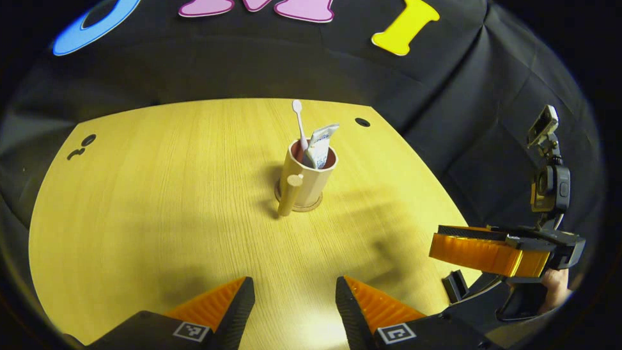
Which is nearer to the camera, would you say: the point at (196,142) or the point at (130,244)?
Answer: the point at (130,244)
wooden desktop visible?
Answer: yes
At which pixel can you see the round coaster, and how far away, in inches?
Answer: (314,206), 13.7 inches
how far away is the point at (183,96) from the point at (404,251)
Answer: 27.1 inches
